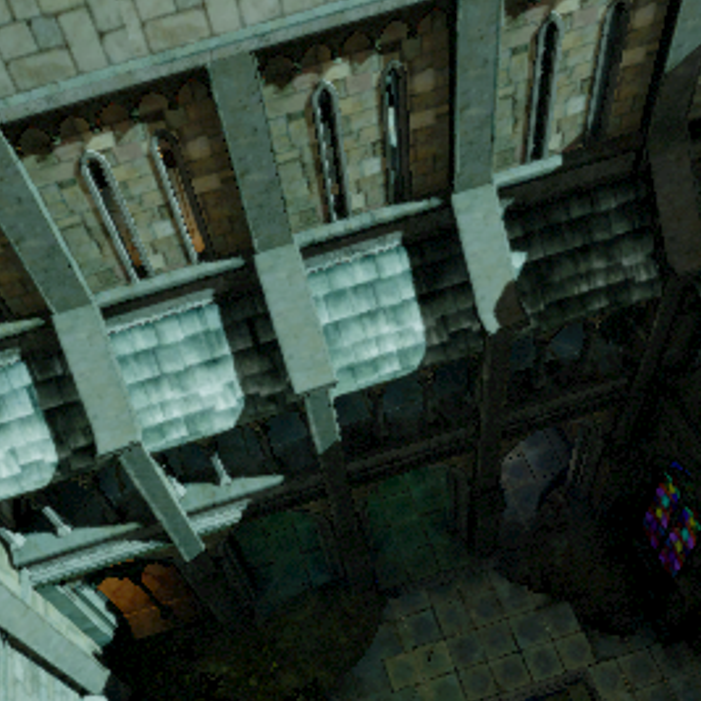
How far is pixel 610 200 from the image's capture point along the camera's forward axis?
14288 mm

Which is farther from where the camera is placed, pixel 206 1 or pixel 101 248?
pixel 101 248

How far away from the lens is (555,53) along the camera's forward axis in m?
12.1

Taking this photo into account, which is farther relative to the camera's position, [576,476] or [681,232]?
[576,476]

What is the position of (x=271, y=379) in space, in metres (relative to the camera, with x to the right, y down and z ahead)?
(-1.35, 0.51, 13.92)

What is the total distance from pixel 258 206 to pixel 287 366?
2.61 meters

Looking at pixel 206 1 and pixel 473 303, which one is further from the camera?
pixel 473 303

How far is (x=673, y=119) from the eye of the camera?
13.5 m

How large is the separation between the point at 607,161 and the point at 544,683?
1198 centimetres

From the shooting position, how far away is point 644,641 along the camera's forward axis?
19794 millimetres

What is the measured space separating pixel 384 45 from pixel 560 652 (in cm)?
1474

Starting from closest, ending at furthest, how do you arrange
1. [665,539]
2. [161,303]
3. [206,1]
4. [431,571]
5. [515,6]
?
[206,1]
[515,6]
[161,303]
[665,539]
[431,571]

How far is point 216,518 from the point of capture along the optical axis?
16.5 meters

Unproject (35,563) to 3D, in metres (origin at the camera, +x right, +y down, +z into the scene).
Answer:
(-6.16, 4.16, 15.84)

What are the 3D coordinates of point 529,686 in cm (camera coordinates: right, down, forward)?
(407, 779, 1931)

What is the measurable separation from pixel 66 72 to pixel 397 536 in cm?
1501

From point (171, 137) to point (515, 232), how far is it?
5.96 m

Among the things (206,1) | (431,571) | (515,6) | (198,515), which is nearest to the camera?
(206,1)

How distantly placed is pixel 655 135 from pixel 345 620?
12979mm

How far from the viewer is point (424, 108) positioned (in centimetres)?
1209

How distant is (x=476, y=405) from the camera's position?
16.3 m

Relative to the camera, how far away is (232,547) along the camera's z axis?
18.7 m

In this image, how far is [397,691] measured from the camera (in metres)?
19.5
